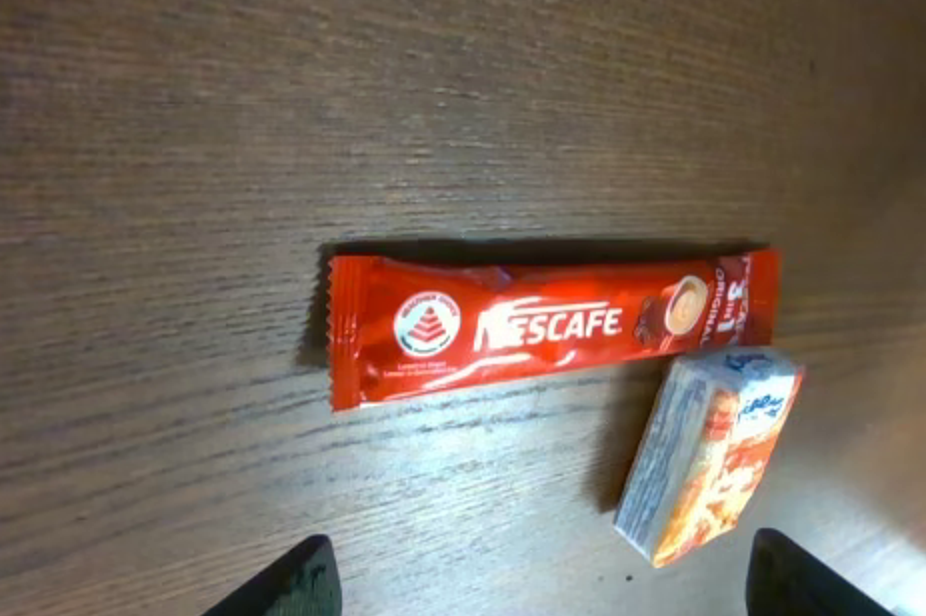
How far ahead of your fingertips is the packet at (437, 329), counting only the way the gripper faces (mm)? 60 millimeters more.
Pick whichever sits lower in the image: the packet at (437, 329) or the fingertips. In the image, the fingertips appear lower than the packet at (437, 329).
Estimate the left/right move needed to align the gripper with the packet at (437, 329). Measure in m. About 0.024 meters left.
